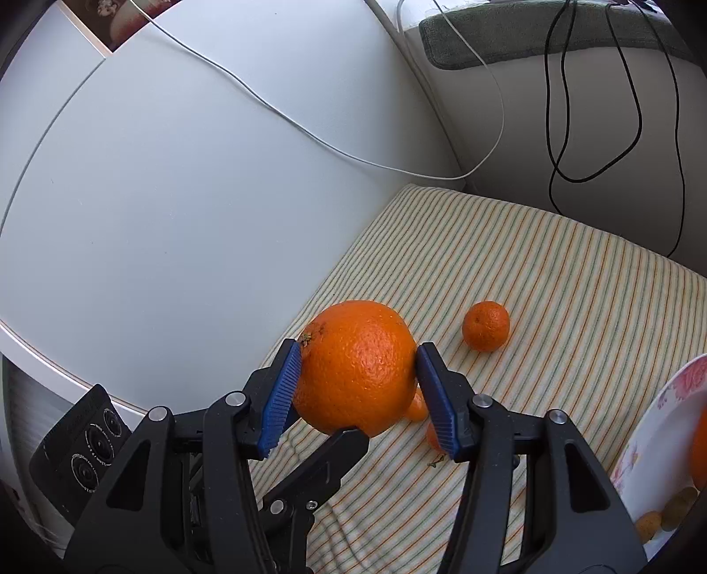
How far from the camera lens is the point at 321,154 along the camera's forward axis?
0.965 ft

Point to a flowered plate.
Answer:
[653,423]

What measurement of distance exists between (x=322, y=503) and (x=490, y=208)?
0.953 feet

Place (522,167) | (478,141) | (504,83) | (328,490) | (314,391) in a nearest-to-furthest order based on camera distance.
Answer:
(328,490), (314,391), (504,83), (522,167), (478,141)

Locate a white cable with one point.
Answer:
[309, 132]

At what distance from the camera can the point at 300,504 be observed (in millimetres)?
76

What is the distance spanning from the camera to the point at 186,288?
25.0 cm

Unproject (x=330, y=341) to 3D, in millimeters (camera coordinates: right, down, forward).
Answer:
(-10, 26, 112)

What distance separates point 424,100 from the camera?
350 millimetres

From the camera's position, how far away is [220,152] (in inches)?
8.92

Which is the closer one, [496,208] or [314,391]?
[314,391]

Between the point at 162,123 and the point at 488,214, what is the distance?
0.343 m

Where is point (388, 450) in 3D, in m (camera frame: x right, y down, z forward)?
(0.027, 0.137, 0.187)

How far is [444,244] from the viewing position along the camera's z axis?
273 millimetres

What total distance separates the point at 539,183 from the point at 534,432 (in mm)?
377

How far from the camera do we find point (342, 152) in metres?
0.305

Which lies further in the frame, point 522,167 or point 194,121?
point 522,167

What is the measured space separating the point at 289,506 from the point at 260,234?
26.2 centimetres

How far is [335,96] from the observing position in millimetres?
274
